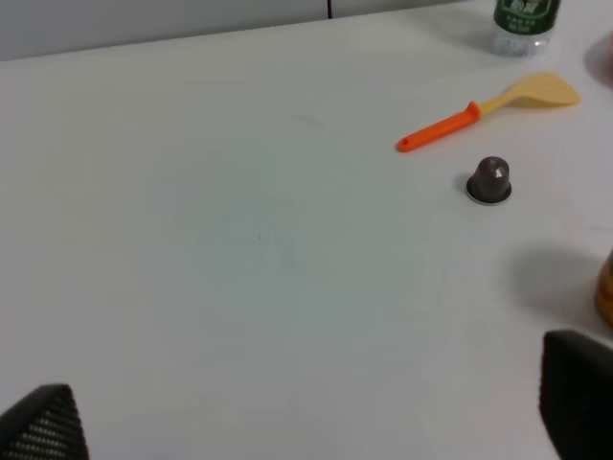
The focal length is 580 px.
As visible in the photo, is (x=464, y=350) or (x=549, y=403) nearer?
(x=549, y=403)

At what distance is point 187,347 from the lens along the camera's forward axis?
0.42m

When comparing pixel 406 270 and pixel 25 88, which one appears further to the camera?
pixel 25 88

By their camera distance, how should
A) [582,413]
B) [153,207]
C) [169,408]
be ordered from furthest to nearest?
[153,207], [169,408], [582,413]

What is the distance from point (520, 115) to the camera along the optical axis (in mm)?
547

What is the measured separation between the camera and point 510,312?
42.1 cm

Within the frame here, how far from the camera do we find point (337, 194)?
0.51 m

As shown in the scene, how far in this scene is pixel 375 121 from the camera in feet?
1.83

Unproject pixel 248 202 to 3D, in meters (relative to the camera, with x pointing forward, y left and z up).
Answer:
(0.505, 0.049, 0.021)

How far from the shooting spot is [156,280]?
457mm

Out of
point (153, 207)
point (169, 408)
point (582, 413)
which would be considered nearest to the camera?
point (582, 413)

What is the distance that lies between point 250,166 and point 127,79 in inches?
7.94

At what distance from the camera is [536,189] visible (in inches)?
19.39

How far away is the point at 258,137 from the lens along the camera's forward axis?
1.831ft

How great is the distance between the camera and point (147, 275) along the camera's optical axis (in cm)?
46.1

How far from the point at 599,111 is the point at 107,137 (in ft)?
1.53

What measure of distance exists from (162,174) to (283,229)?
13.3 centimetres

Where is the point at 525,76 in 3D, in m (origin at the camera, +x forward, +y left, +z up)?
(0.580, -0.217, 0.149)

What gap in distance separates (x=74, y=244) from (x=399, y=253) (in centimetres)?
26.7

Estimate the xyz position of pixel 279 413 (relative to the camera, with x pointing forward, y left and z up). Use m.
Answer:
(0.381, 0.017, -0.121)

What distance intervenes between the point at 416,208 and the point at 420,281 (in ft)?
0.24

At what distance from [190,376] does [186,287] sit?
2.97 inches
